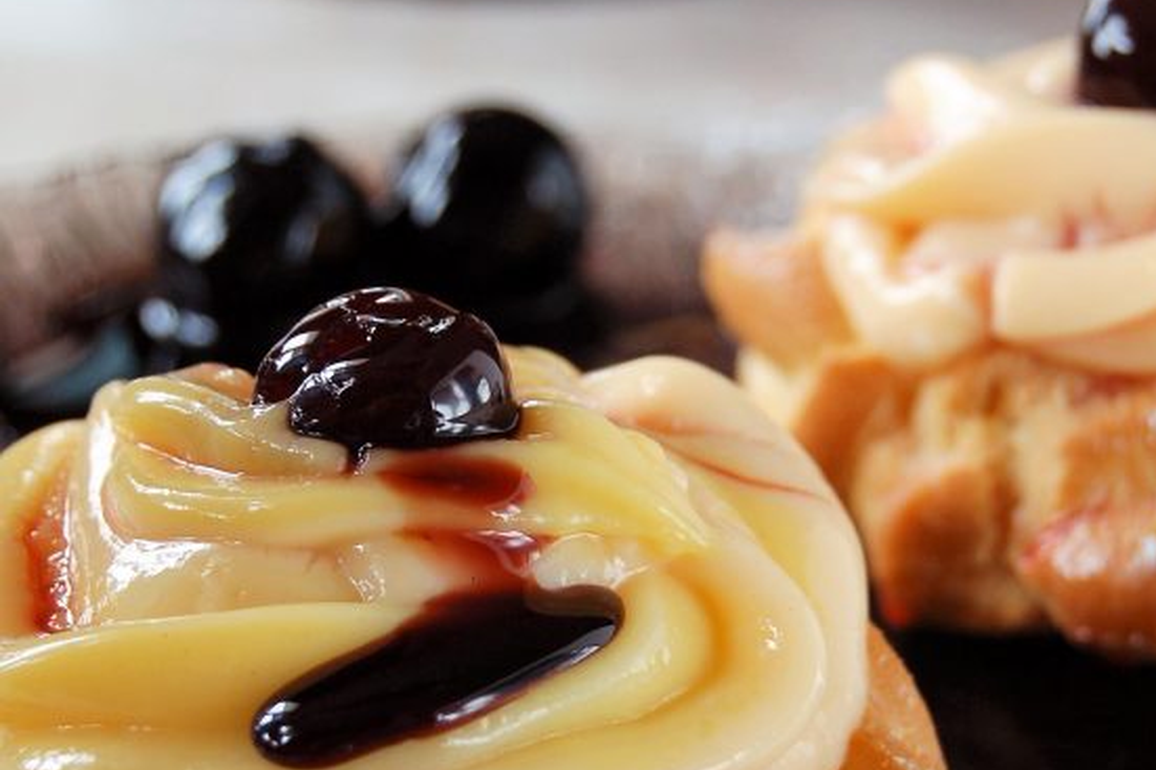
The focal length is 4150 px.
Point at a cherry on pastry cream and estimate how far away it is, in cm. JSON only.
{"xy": [389, 374], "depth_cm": 30.5}
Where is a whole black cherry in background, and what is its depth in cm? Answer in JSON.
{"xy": [248, 248], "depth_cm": 40.7}
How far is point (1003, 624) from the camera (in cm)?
37.7
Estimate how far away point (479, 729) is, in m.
0.295
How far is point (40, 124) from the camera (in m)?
0.549
